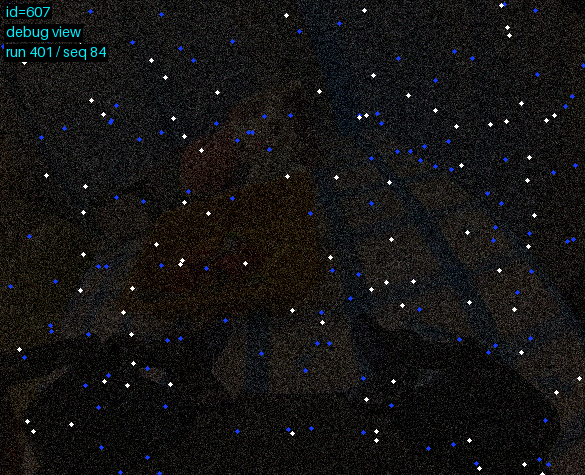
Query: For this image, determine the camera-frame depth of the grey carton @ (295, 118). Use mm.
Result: 490 millimeters
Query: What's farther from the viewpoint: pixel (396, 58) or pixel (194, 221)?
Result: pixel (396, 58)
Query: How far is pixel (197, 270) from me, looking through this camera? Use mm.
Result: 385 millimeters
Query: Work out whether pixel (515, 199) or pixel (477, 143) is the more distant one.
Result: pixel (515, 199)
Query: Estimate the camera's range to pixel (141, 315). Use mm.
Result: 379 millimeters
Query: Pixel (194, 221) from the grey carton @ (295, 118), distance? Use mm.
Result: 275 millimeters
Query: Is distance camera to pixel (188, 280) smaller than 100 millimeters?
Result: no
